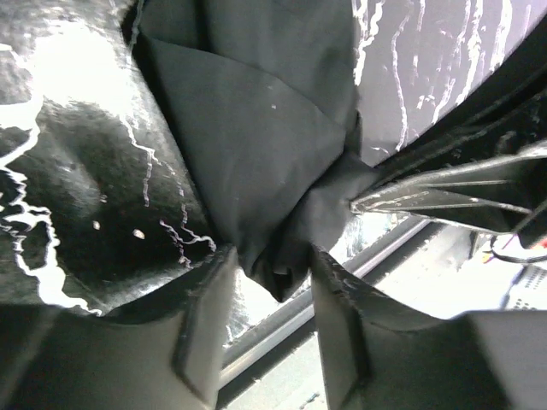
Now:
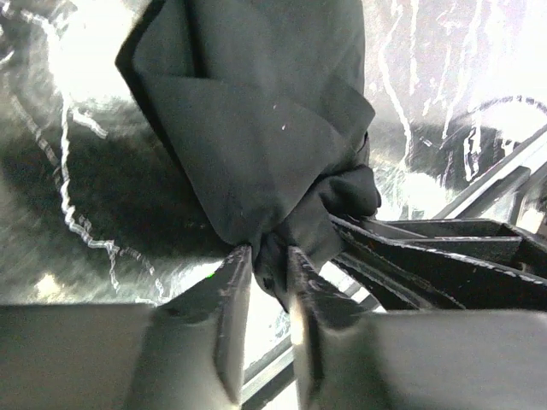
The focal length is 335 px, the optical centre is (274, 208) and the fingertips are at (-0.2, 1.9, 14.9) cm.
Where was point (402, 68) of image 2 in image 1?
[406, 60]
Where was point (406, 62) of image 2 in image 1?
[410, 55]
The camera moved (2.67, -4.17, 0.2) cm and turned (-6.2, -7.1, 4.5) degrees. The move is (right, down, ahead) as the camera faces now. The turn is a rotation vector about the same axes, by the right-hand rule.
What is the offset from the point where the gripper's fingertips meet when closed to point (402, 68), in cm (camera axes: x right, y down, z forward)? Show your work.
Match in image 1: (406, 60)
Lens distortion: small
With the camera's turn undone = (406, 60) rotated by (6.2, 7.1, -4.5) degrees = (451, -10)
Parallax in y = -10 − 68 = -78 px
Pixels from centre = -10 − 208 = -218 px
Depth = (focal length × move down − pixels from centre × move ahead) / parallax = (335 × (-4.17) − (-218) × 0.2) / (-78) = (-1396.95 − (-43.6)) / (-78) = -1353.35 / (-78) = 17.4 cm
Right of the camera = (x − centre x) × depth / focal length = (402 − 274) × 17.4 / 335 = 6.6 cm
Down from the camera = (y − centre y) × depth / focal length = (68 − 208) × 17.4 / 335 = -7.3 cm
From the fingertips = (right, down, depth) − fingertips = (6.6, -7.3, 17.4) − (-0.2, 1.9, 14.9) = (6.8, -9.2, 2.5) cm
Would closing now pinch that exact spot? no
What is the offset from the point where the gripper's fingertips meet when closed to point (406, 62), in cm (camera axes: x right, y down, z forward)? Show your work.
Match in image 1: (410, 55)
Lens distortion: small
With the camera's turn undone = (410, 55) rotated by (6.2, 7.1, -4.5) degrees = (456, -16)
Parallax in y = -16 − 62 = -78 px
Pixels from centre = -16 − 208 = -224 px
Depth = (focal length × move down − pixels from centre × move ahead) / parallax = (335 × (-4.17) − (-224) × 0.2) / (-78) = (-1396.95 − (-44.8)) / (-78) = -1352.15 / (-78) = 17.3 cm
Right of the camera = (x − centre x) × depth / focal length = (406 − 274) × 17.3 / 335 = 6.8 cm
Down from the camera = (y − centre y) × depth / focal length = (62 − 208) × 17.3 / 335 = -7.5 cm
From the fingertips = (right, down, depth) − fingertips = (6.8, -7.5, 17.3) − (-0.2, 1.9, 14.9) = (7.0, -9.4, 2.4) cm
Would closing now pinch that exact spot? no
